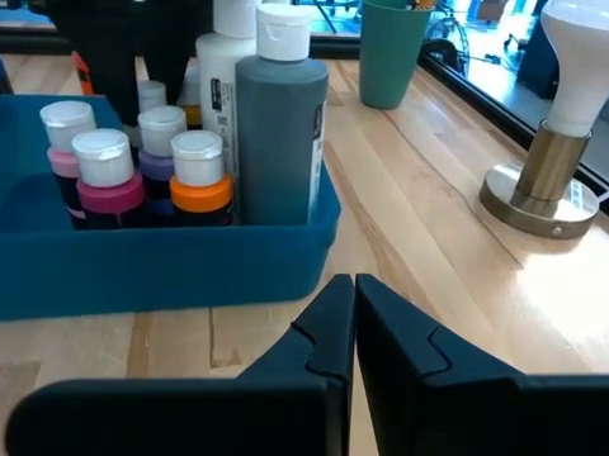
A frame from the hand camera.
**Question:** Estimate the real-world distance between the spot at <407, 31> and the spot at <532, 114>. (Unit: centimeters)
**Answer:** 309.5 cm

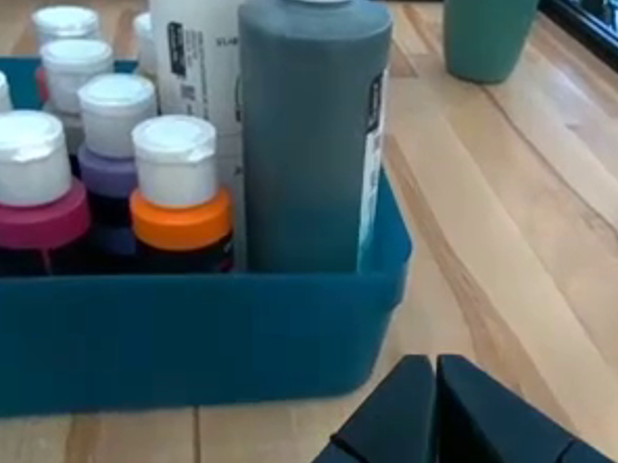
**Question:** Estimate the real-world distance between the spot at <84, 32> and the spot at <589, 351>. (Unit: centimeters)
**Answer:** 26.1 cm

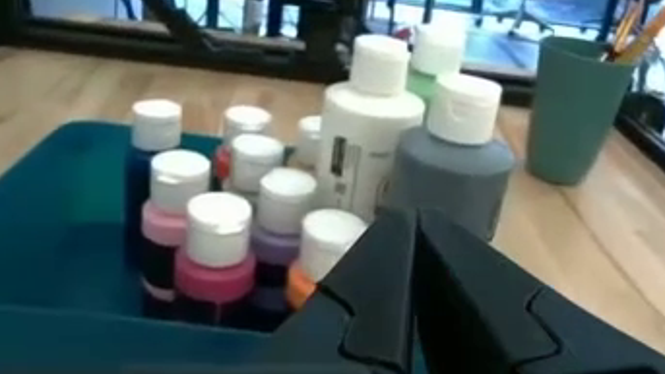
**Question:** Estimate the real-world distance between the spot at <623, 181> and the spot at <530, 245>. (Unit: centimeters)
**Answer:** 19.9 cm

